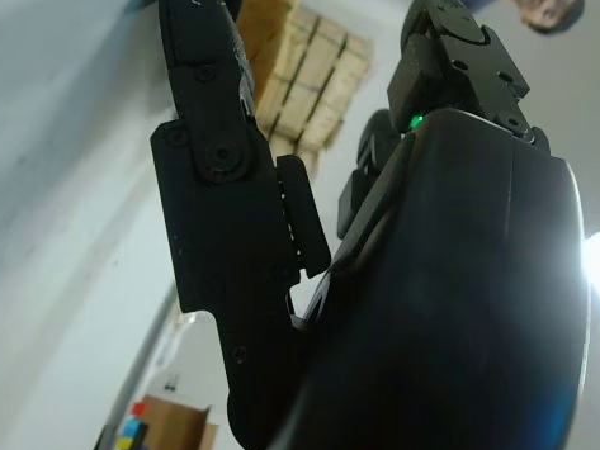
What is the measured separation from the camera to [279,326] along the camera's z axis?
0.074 meters

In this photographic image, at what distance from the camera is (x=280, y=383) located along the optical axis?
2.83 inches

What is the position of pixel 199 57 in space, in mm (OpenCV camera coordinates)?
(-22, -37, 83)

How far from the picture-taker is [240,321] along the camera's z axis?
0.243 ft

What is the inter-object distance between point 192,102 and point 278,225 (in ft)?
0.106

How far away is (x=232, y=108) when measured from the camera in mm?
81

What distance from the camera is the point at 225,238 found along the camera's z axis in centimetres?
7.7

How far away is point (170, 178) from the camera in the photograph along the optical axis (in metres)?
0.078

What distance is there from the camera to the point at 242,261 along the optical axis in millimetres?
76

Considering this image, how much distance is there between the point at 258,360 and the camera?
7.3 centimetres

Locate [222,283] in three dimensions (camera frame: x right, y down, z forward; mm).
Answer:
(-15, 11, 75)

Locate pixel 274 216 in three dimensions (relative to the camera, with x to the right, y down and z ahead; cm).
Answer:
(-0.5, -0.2, 7.8)

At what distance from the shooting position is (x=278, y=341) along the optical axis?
0.241ft
